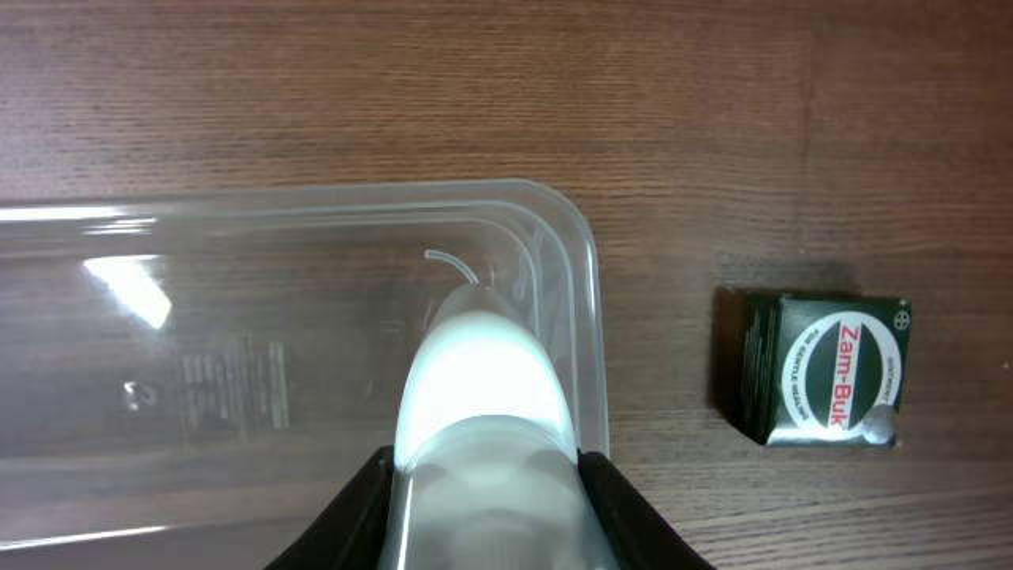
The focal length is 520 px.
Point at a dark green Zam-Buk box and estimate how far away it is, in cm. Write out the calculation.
Pixel: (823, 368)
Endpoints: (740, 366), (905, 376)
Apparent span = sqrt((905 - 740)**2 + (376 - 366)**2) = 165 px
Real span ~ 6.7 cm
Depth = focal length * real span / apparent span = 520 * 6.7 / 165 = 21.1 cm
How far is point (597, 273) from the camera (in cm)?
22.3
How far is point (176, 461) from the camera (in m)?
0.206
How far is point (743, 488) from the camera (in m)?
0.240
